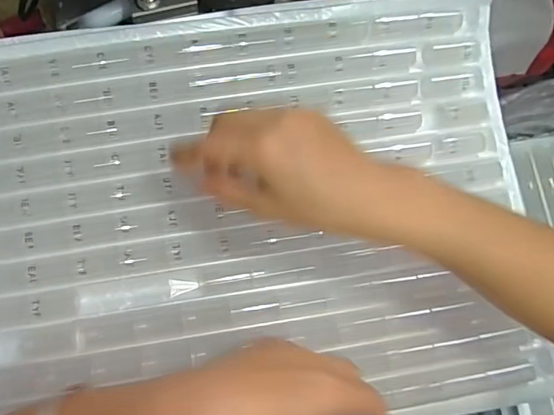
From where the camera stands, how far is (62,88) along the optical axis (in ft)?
1.153

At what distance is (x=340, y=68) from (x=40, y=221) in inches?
10.78

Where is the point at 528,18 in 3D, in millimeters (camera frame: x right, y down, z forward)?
(375, -292, 799)

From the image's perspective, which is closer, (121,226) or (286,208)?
(286,208)

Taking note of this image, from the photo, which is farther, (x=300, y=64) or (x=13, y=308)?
(x=300, y=64)

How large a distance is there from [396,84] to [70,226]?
29.1 centimetres

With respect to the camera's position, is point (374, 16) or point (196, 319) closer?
point (196, 319)

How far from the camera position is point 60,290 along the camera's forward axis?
35.1 cm

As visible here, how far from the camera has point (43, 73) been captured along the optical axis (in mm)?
346

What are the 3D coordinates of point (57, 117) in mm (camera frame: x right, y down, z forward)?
(-175, -72, 354)

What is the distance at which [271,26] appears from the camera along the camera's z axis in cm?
38.8

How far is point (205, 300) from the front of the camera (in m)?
0.374

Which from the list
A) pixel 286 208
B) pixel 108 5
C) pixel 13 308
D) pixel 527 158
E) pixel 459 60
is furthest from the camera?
pixel 527 158

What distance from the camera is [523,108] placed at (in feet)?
2.201

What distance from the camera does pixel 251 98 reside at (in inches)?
15.43

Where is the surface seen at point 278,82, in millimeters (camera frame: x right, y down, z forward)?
(-1, -104, 397)

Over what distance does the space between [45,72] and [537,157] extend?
61.6cm

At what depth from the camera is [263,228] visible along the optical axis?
15.12 inches

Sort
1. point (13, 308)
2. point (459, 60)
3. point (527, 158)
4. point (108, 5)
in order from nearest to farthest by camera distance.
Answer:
point (13, 308), point (108, 5), point (459, 60), point (527, 158)

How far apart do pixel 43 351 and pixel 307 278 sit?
21.2 centimetres

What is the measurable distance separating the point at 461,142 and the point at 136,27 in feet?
0.946

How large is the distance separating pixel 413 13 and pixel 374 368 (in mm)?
290

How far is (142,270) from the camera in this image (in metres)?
0.365
